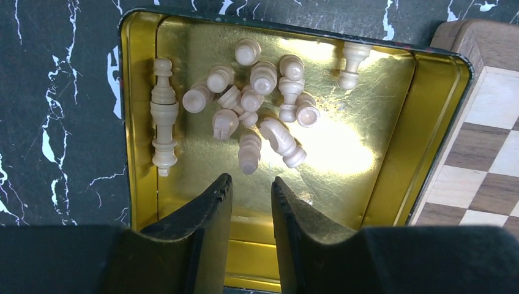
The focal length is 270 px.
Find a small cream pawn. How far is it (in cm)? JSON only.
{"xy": [220, 79], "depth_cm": 15.2}
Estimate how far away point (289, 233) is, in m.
0.075
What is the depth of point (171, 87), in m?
0.171
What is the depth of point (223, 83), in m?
0.153
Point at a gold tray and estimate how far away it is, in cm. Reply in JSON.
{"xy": [372, 145], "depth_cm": 19.1}
